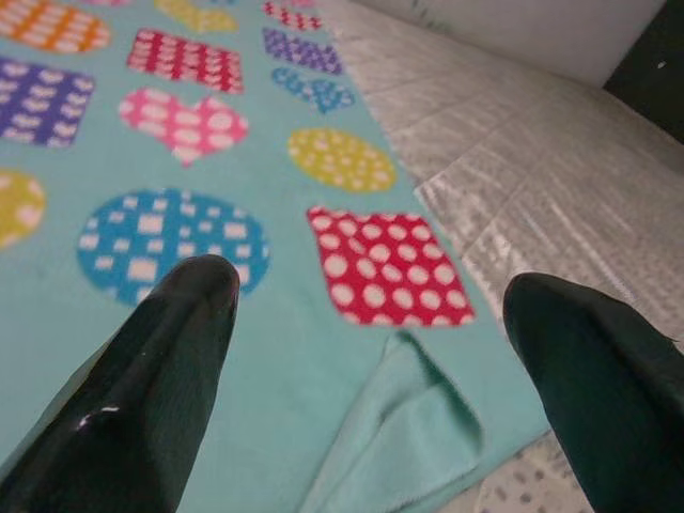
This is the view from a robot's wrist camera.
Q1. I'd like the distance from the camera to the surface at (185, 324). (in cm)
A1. The depth of the surface at (185, 324) is 7.0 cm.

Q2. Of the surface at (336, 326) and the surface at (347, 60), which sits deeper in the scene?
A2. Out of the surface at (336, 326) and the surface at (347, 60), the one further from the camera is the surface at (347, 60).

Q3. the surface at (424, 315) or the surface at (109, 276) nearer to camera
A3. Of the surface at (424, 315) and the surface at (109, 276), the lower depth value goes to the surface at (109, 276).

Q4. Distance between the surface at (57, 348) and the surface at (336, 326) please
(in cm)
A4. In the real scene, the surface at (57, 348) and the surface at (336, 326) are separated by 17.2 cm, point to point.

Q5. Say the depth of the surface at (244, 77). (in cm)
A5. The distance from the camera to the surface at (244, 77) is 58.1 cm.

